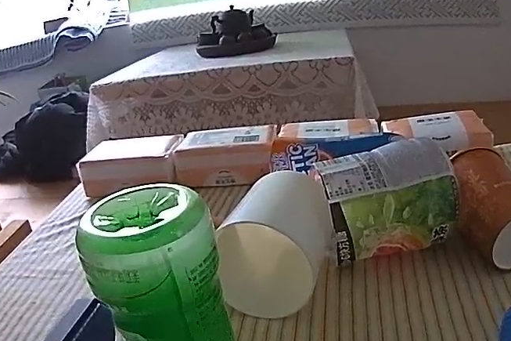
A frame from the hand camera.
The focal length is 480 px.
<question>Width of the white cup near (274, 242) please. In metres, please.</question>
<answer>~0.067 meters</answer>
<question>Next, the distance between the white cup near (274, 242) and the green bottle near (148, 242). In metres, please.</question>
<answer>~0.111 meters</answer>
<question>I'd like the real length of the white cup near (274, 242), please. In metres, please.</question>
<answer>~0.107 meters</answer>
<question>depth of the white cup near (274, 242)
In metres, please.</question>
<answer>~0.290 meters</answer>
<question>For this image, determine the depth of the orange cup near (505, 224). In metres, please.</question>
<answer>~0.312 meters</answer>
